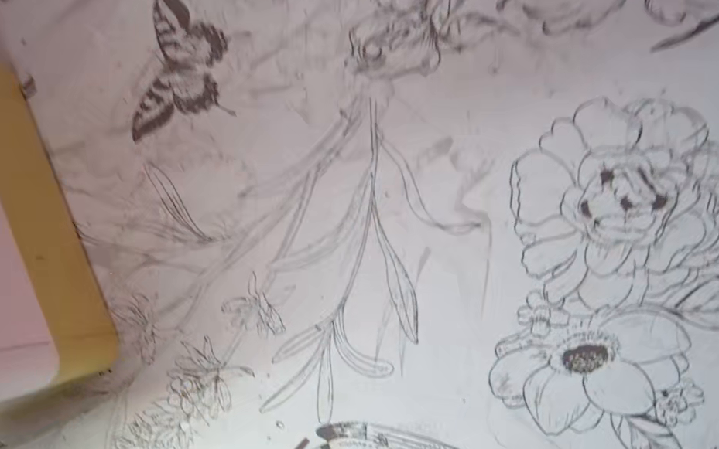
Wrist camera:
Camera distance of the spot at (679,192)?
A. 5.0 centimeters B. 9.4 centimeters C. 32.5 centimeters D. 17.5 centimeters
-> C.
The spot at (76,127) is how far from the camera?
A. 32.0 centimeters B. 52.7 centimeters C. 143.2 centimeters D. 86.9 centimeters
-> A.
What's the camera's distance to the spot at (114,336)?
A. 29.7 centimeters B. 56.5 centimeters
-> A.
